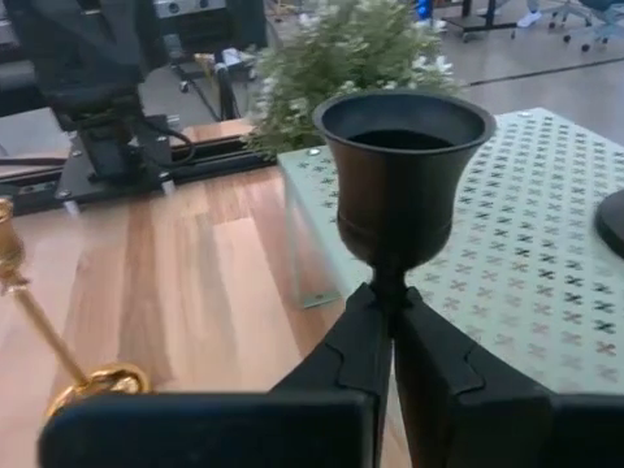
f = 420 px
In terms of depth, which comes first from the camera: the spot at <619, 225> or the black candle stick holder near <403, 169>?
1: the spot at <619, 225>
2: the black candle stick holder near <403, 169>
2
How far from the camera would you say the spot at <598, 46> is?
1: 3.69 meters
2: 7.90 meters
1
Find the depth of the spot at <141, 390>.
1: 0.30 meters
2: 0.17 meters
1
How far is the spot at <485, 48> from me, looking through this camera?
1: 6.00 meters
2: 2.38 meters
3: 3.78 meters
3
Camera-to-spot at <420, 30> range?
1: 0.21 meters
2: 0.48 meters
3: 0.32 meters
3
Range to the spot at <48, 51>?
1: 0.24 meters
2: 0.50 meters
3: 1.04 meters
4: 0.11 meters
1
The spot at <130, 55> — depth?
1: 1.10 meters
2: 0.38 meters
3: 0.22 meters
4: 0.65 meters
3
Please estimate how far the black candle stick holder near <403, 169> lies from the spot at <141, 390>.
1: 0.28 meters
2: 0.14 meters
1
